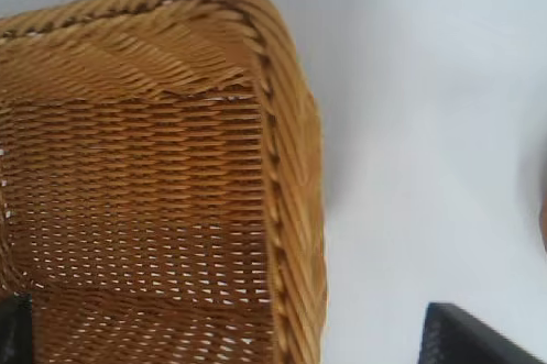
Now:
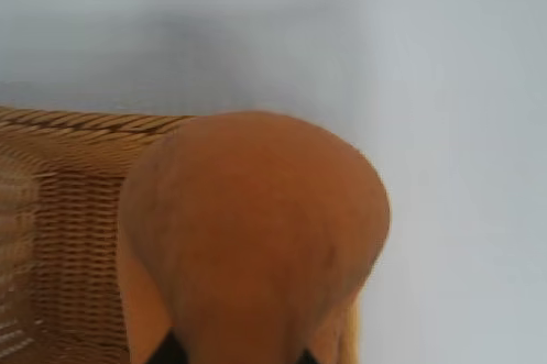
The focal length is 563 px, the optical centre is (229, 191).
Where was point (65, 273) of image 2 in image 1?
[38, 218]
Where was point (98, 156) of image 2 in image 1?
[30, 83]
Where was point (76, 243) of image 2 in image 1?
[43, 185]
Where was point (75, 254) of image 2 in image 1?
[44, 197]
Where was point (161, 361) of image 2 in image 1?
on the gripper
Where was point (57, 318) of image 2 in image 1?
[40, 267]
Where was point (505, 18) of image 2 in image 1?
out of view
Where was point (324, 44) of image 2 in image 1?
out of view
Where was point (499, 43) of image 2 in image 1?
out of view
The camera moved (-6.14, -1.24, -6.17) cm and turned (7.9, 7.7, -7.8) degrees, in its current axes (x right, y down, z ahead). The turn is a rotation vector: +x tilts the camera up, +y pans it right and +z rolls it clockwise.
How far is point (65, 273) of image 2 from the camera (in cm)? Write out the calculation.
Match in image 1: (38, 218)
Lens distortion: small
Corrected for the turn = (38, 218) rotated by (-7.9, -7.7, 7.8) degrees = (-62, 267)
Shift in x = -62 - 65 = -127 px
Pixels from centre = -62 - 229 = -291 px
Depth = (focal length * move right - pixels from centre * move ahead) / shift = (563 * (-6.14) - (-291) * (-6.17)) / (-127) = (-3456.82 - 1795.47) / (-127) = -5252.29 / (-127) = 41.4 cm
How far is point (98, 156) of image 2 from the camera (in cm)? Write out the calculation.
Match in image 1: (30, 83)
Lens distortion: small
Corrected for the turn = (30, 83) rotated by (-7.9, -7.7, 7.8) degrees = (-42, 126)
Shift in x = -42 - 98 = -140 px
Pixels from centre = -42 - 229 = -271 px
Depth = (focal length * move right - pixels from centre * move ahead) / shift = (563 * (-6.14) - (-271) * (-6.17)) / (-140) = (-3456.82 - 1672.07) / (-140) = -5128.89 / (-140) = 36.6 cm
